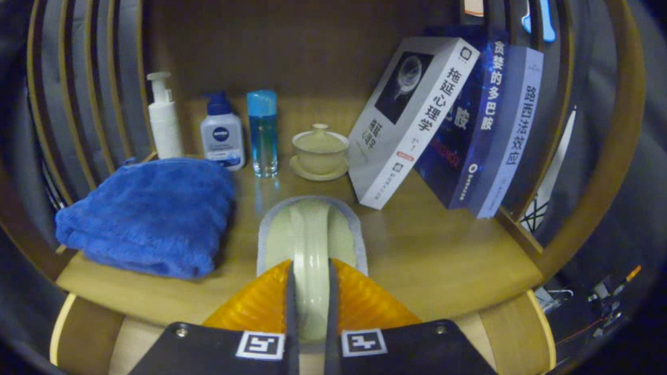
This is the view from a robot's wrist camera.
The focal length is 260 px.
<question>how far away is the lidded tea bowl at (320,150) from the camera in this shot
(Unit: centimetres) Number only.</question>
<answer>35.3</answer>
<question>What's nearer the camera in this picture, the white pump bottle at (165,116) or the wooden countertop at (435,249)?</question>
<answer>wooden countertop</answer>
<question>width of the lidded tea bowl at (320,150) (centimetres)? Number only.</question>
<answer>7.2</answer>
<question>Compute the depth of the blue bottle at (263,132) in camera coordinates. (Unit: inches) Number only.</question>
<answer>14.3</answer>
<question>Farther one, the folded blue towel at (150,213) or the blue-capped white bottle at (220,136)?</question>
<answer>blue-capped white bottle</answer>
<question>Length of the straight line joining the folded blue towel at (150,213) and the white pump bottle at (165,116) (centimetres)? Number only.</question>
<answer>20.9</answer>
